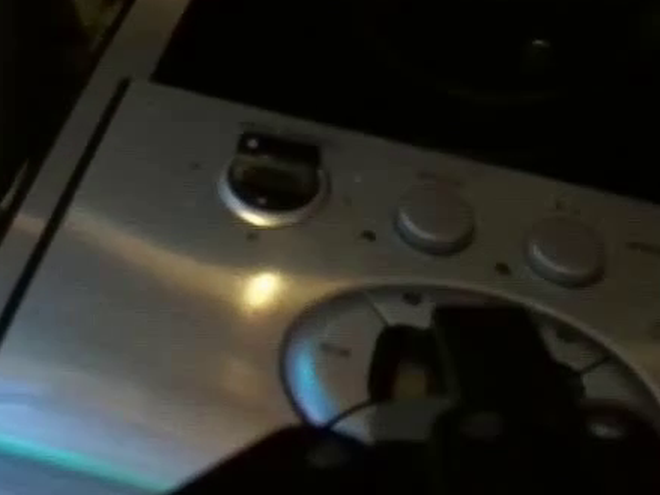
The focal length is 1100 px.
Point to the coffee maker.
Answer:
(116,221)

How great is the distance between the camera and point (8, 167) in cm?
47.1

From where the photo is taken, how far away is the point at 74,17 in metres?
0.509

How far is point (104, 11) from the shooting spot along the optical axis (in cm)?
51.2

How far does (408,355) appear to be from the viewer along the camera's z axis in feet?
0.592

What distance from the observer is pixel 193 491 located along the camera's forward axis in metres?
0.113

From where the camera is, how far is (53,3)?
49.1cm
